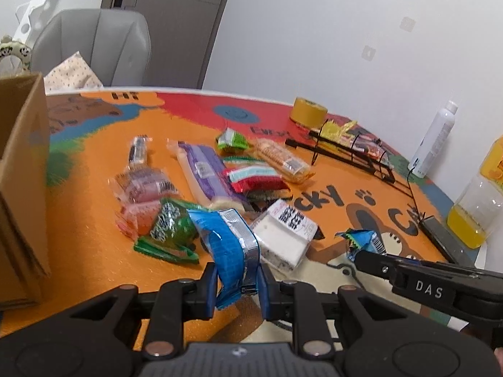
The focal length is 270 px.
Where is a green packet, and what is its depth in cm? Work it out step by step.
Location: (169, 239)
Opposite edges: (164, 260), (178, 199)
Span in pixels = √((178 - 164)² + (260 - 199)²) = 63 px
True span ≈ 4.8 cm
Depth = focal length · true span / span in pixels = 270 · 4.8 / 63 = 20.6 cm
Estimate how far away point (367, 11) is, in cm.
73.8
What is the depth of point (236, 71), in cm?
154.8
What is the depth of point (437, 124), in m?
0.539
